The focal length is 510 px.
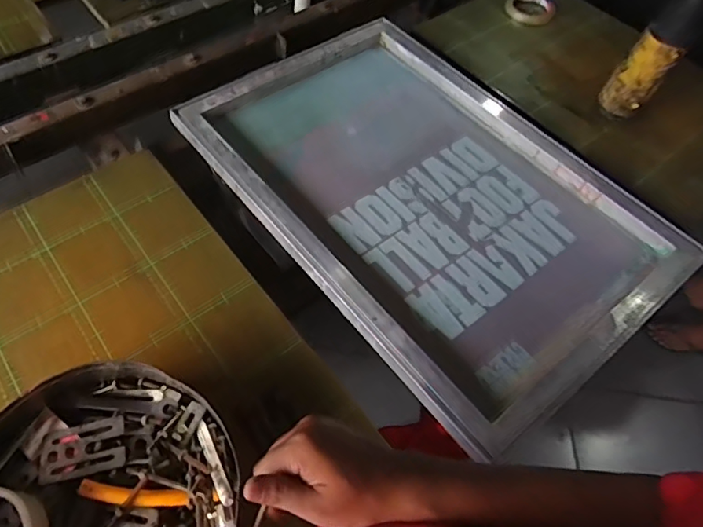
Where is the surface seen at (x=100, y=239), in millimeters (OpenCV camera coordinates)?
(-343, -32, 658)

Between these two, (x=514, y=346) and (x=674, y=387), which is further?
(x=674, y=387)

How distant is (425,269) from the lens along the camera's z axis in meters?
0.717

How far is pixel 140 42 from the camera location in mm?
866

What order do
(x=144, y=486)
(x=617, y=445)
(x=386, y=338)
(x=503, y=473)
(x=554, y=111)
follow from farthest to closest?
1. (x=617, y=445)
2. (x=554, y=111)
3. (x=386, y=338)
4. (x=144, y=486)
5. (x=503, y=473)

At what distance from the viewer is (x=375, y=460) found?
39.4cm

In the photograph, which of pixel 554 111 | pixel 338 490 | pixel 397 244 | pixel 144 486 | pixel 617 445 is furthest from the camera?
pixel 617 445

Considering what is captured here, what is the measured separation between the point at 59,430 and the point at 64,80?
0.602 m

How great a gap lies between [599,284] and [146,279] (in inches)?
24.20

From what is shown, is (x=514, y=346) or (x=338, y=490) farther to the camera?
(x=514, y=346)

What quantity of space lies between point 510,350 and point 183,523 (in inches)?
16.71

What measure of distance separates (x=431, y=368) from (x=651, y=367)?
142.3 centimetres

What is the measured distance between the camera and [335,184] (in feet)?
2.489

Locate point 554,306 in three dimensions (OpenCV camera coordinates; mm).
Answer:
(265, 56, 725)

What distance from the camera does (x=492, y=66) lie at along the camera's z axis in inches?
39.12

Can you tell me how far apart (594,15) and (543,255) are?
63.3 centimetres

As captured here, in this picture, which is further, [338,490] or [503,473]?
[503,473]

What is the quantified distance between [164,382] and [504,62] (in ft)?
2.740

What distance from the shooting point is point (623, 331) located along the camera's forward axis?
69.2 cm

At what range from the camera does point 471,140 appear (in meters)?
0.859

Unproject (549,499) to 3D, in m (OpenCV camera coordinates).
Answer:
(0.140, 0.170, 0.398)

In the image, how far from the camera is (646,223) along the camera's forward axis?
0.795 meters

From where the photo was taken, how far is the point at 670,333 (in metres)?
1.782
